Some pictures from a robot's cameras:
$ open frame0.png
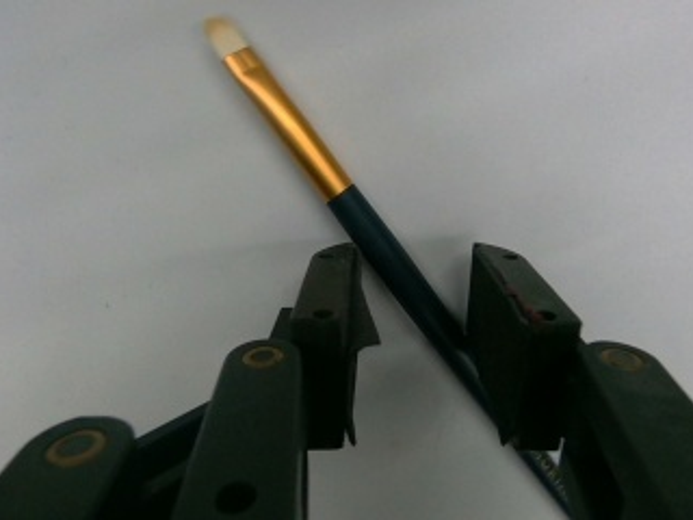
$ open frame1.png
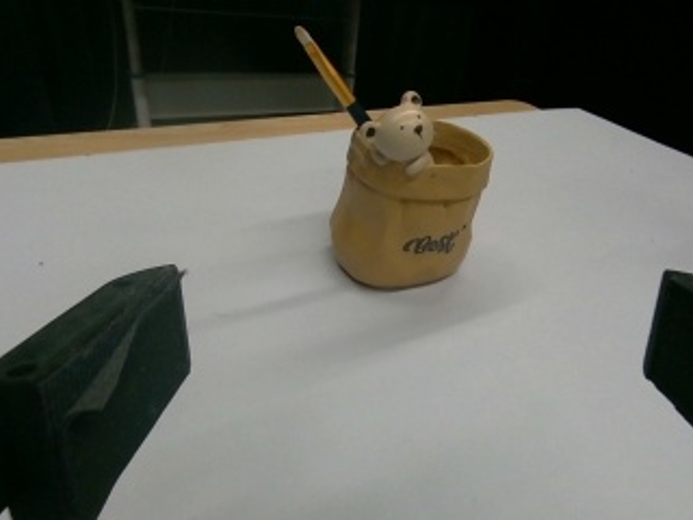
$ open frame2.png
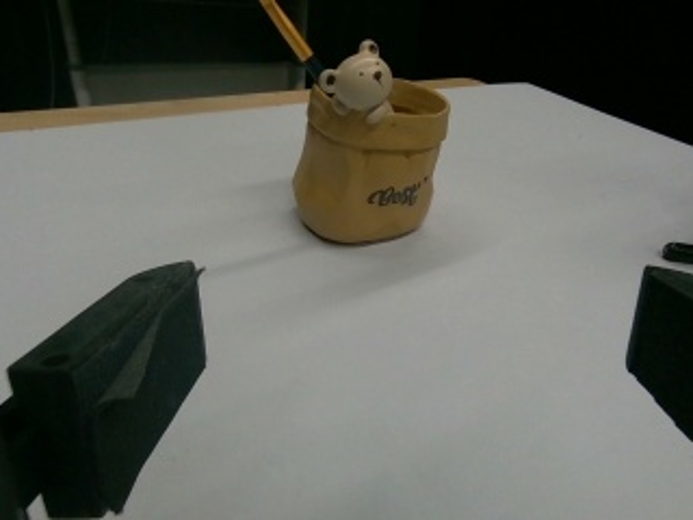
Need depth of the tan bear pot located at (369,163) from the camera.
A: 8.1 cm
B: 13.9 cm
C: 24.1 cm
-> C
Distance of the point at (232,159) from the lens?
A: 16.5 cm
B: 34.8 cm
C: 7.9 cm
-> B
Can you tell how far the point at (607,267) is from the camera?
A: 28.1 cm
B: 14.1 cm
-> A
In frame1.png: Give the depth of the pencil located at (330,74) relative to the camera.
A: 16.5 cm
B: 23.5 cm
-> B
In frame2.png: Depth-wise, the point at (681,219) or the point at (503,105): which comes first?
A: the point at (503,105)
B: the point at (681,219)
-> B
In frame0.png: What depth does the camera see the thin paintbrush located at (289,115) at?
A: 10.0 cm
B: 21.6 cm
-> A
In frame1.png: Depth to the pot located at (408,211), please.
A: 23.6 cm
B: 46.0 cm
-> A
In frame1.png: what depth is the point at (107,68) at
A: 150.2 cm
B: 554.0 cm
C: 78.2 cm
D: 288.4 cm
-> A
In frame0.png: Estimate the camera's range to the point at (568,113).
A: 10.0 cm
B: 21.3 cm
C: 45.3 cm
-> A
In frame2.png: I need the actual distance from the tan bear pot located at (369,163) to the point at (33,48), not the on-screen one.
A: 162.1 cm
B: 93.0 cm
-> A
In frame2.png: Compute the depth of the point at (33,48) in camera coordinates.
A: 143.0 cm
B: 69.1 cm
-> A
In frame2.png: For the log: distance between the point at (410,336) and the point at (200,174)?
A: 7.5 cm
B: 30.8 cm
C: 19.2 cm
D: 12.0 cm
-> C
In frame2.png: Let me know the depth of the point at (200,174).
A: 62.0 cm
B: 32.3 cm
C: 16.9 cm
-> B
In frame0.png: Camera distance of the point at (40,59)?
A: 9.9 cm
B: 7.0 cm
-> A
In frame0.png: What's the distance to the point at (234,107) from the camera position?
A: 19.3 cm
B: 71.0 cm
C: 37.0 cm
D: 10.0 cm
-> D
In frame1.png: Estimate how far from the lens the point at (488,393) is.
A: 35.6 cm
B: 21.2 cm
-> B
